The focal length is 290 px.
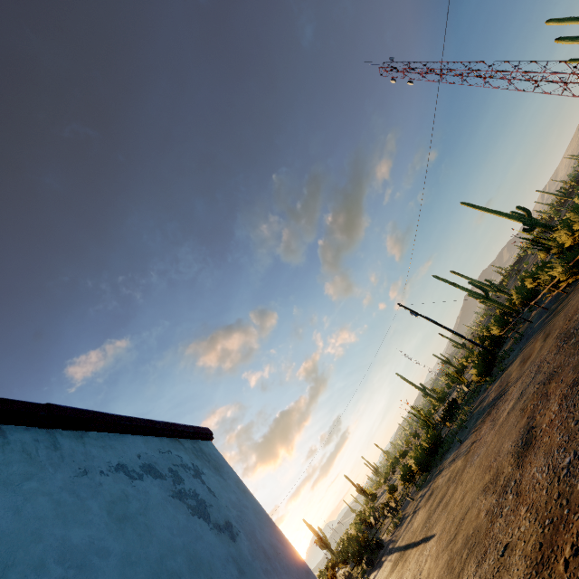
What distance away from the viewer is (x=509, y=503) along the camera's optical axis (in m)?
6.23

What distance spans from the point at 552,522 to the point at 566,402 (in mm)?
3066

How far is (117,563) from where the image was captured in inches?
89.3

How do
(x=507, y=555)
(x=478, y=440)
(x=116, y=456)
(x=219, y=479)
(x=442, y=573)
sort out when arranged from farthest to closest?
1. (x=478, y=440)
2. (x=442, y=573)
3. (x=507, y=555)
4. (x=219, y=479)
5. (x=116, y=456)

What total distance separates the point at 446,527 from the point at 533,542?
6007mm

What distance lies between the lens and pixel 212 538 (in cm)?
324

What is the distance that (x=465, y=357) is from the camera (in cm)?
6462

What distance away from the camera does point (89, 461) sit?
294cm

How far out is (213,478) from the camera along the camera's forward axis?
14.4ft

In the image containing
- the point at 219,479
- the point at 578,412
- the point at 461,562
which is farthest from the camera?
the point at 461,562

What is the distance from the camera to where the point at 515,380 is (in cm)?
1389

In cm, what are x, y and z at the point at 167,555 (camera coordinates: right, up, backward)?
(-111, -244, -265)

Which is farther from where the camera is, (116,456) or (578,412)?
(578,412)

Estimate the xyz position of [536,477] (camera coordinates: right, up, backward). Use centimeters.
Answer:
(488, -372, -573)

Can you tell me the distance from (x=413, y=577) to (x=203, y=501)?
10.5 m

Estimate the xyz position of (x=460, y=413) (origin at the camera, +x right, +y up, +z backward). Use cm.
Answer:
(1322, -959, -2233)

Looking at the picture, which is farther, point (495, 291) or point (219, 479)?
point (495, 291)

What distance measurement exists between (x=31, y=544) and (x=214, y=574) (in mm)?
1714

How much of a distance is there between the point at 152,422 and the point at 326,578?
178 feet

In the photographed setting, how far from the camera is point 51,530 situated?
213cm

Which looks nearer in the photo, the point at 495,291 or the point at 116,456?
the point at 116,456

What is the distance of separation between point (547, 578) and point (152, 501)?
17.2ft

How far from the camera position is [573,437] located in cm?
532
